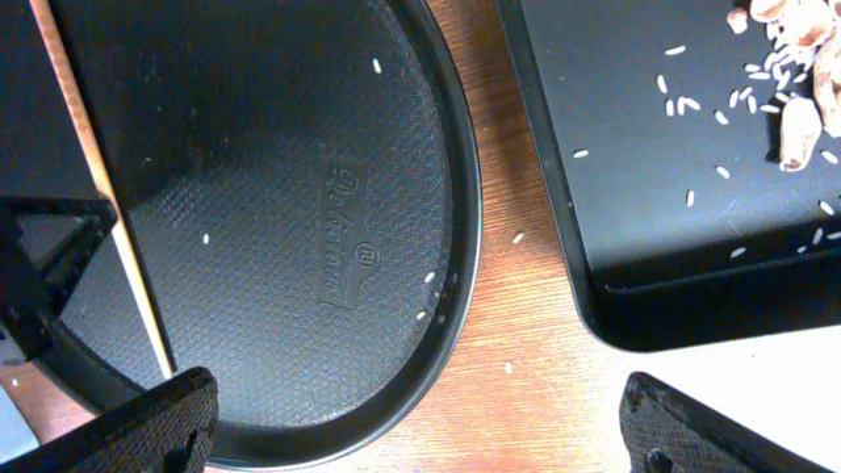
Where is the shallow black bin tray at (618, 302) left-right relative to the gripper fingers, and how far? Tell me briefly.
Probably 9.5 centimeters to the right.
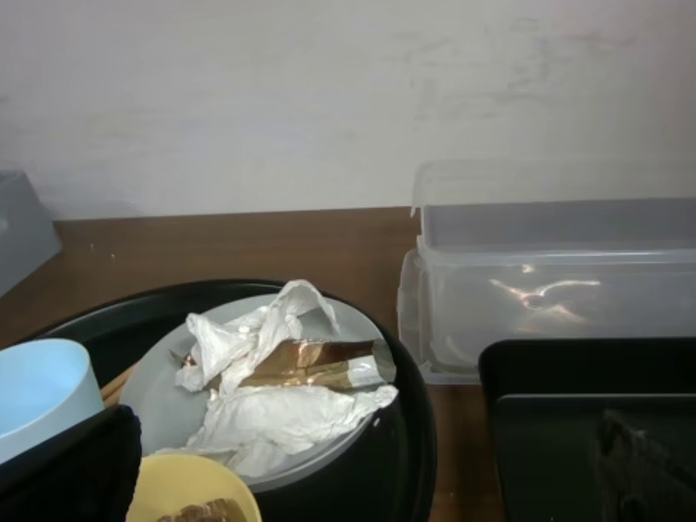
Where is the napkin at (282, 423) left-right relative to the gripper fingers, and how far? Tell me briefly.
Probably 5.4 centimeters to the left.
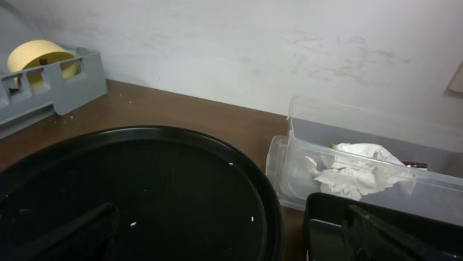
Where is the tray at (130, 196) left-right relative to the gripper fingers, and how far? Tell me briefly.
Probably 13.4 centimeters to the left.
